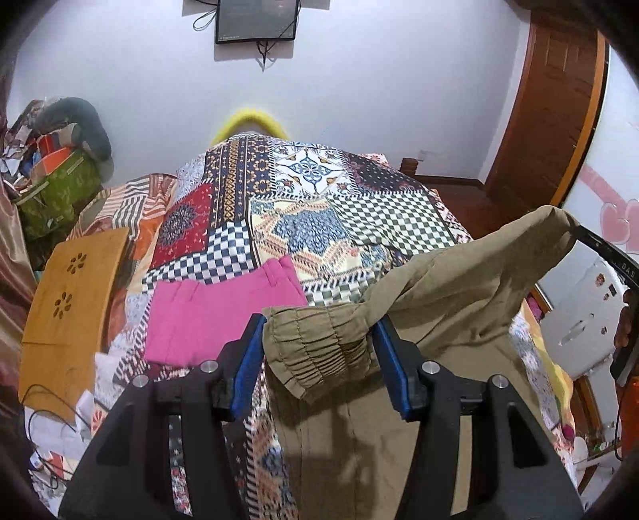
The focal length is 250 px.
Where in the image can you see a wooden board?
[72, 297]

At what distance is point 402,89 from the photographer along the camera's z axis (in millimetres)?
1247

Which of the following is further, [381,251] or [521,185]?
[521,185]

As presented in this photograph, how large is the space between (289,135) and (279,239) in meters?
1.138

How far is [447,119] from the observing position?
1.477 m

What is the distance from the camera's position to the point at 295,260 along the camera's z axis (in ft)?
1.334

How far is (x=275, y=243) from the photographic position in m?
0.426

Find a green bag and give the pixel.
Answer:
(55, 195)

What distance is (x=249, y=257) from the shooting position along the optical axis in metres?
0.421

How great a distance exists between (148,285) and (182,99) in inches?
44.54

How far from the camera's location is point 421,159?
171.9cm

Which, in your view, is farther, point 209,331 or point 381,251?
point 381,251

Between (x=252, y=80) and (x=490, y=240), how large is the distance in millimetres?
1361

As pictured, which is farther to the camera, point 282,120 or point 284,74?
point 282,120

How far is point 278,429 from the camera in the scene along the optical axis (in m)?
0.210

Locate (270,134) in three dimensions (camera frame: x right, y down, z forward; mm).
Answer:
(-290, -708, 1269)

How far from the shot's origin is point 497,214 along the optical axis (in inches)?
67.84

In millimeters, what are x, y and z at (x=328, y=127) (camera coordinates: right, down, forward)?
(48, -796, 1350)

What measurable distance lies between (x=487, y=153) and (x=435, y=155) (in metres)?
0.705
